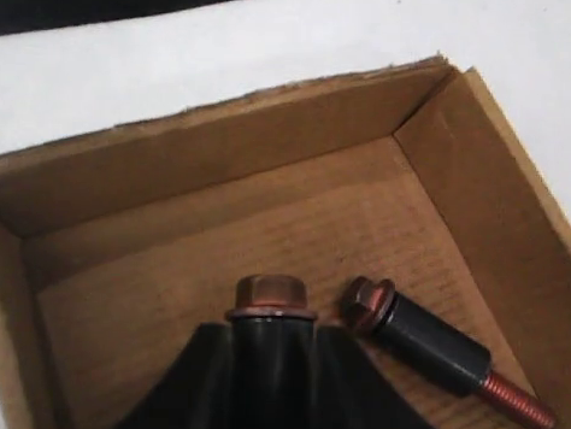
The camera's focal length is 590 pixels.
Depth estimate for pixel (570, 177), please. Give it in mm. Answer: 240 mm.
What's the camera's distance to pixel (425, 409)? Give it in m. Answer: 0.185 m.
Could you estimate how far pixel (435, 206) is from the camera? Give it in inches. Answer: 8.3 in.
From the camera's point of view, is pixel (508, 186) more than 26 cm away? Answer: No.
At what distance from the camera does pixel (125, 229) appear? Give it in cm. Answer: 17.7 cm.
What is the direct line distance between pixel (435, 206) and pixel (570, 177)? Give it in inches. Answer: 2.7 in.
